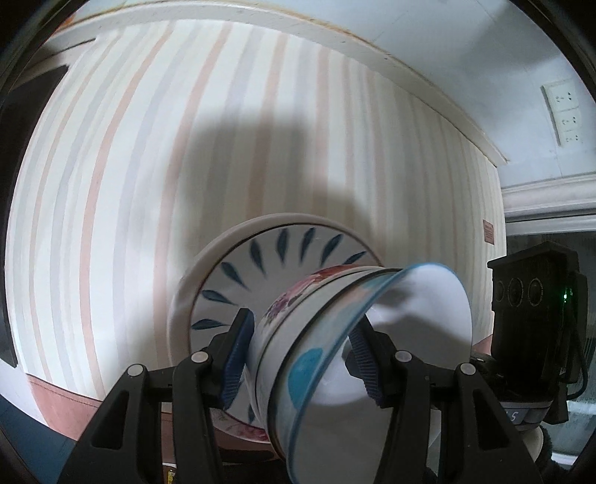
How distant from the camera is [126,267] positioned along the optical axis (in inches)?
5.97

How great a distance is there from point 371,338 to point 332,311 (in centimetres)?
3.1

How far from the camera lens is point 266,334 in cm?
9.0

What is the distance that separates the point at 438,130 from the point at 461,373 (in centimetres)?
41.9

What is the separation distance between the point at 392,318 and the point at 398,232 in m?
0.16

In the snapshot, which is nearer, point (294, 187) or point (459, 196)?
point (294, 187)

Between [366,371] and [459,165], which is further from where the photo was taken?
[459,165]

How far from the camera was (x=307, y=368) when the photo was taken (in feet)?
0.20

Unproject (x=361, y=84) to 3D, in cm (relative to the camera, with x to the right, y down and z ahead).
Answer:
(8.9, -23.8, 25.1)

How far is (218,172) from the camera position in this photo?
0.603 ft

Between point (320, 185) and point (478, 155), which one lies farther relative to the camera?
point (478, 155)

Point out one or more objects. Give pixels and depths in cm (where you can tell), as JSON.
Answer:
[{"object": "striped tablecloth", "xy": [185, 149], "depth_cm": 17.2}, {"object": "top bowl", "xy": [421, 324], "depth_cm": 12.1}, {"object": "socket", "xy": [566, 111]}, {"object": "cream plate", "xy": [193, 286]}]

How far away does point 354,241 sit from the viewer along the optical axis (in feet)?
0.60

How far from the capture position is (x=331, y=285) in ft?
0.30

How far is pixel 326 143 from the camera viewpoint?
0.22 m

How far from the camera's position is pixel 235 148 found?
18.9 cm

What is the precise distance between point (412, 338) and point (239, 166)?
193mm

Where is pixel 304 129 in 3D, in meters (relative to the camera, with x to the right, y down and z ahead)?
(0.005, -0.129, 0.215)
